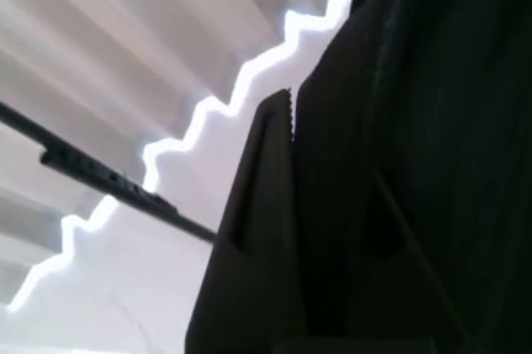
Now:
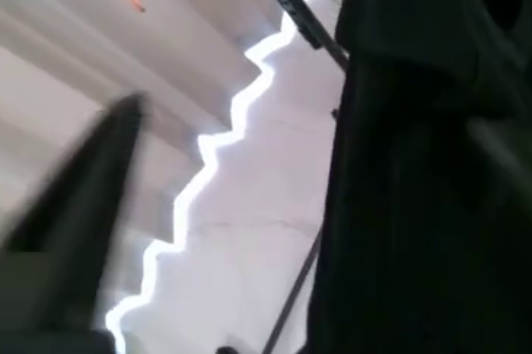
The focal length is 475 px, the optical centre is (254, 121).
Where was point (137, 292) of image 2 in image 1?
[182, 136]
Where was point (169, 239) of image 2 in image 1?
[226, 100]
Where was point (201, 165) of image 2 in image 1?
[281, 41]
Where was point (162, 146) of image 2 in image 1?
[250, 8]
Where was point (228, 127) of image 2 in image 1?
[320, 12]
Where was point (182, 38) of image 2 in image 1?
out of view
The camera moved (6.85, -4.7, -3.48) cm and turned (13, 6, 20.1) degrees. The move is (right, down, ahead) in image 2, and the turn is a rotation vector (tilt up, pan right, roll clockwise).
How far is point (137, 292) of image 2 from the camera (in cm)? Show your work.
In image 1: (182, 136)
Lens distortion: small
Corrected for the turn = (182, 136) rotated by (-13, -6, -20.1) degrees = (157, 281)
Shift in x = 157 − 137 = 20 px
Pixels from centre = 157 − 254 = -97 px
Depth = (focal length × move right − pixels from centre × move ahead) / shift = (475 × 6.85 − (-97) × (-3.48)) / 20 = (3253.75 − 337.56) / 20 = 2916.19 / 20 = 145.8 cm
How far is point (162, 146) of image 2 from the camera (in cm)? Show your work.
In image 1: (250, 8)
Lens distortion: small
Corrected for the turn = (250, 8) rotated by (-13, -6, -20.1) degrees = (182, 132)
Shift in x = 182 − 162 = 20 px
Pixels from centre = 182 − 254 = -72 px
Depth = (focal length × move right − pixels from centre × move ahead) / shift = (475 × 6.85 − (-72) × (-3.48)) / 20 = (3253.75 − 250.56) / 20 = 3003.19 / 20 = 150.2 cm
